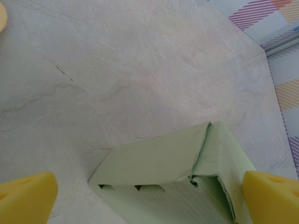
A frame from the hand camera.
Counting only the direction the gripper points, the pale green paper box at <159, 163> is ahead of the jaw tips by 9 millimeters.
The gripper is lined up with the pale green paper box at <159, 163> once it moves 6 millimeters to the right and 4 millimeters up.
